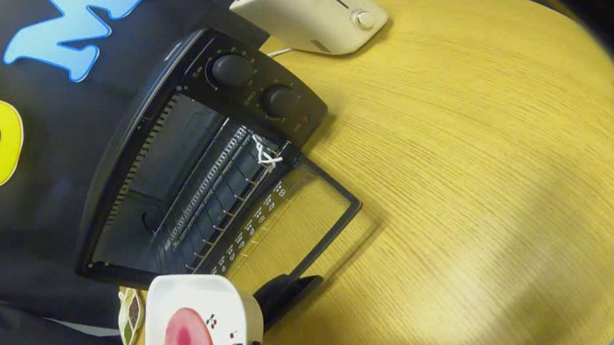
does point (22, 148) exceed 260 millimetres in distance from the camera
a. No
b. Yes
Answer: b. Yes
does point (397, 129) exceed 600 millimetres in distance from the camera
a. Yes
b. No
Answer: b. No
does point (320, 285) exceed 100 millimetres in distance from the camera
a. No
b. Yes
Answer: b. Yes
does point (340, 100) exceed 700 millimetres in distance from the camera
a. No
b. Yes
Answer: a. No
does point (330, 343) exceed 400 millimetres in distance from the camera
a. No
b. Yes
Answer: a. No
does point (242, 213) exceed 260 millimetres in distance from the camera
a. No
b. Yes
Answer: b. Yes
